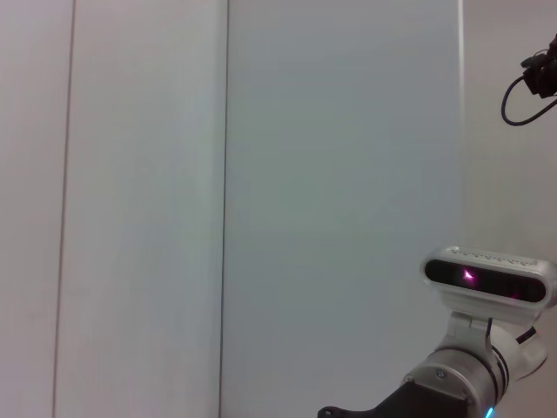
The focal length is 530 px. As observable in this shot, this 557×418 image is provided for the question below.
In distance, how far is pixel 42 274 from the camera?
19.47 inches

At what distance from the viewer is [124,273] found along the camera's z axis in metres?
0.61

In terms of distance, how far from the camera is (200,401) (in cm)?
76.8

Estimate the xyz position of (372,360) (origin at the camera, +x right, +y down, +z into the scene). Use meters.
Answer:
(0.140, 0.210, 0.746)

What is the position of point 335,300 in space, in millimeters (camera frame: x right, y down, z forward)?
(92, 129, 773)

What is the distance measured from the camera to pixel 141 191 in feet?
2.12

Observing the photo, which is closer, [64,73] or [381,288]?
[64,73]

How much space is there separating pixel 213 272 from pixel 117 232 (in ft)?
0.79

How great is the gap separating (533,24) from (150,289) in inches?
32.85

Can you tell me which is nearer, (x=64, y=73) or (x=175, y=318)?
(x=64, y=73)

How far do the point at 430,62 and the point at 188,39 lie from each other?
34.5 cm

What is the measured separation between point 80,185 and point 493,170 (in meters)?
0.76

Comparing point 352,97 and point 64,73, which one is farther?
point 352,97

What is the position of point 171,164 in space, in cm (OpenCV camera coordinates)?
(-13.6, -6.3, 71.1)

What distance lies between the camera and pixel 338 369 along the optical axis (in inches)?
30.08

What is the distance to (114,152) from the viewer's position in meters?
0.60

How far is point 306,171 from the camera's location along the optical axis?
80.7cm

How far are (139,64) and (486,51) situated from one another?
2.234 feet

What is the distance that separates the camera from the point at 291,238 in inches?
31.79

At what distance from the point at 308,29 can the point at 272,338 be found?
1.572 ft

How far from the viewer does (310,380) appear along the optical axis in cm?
77.9
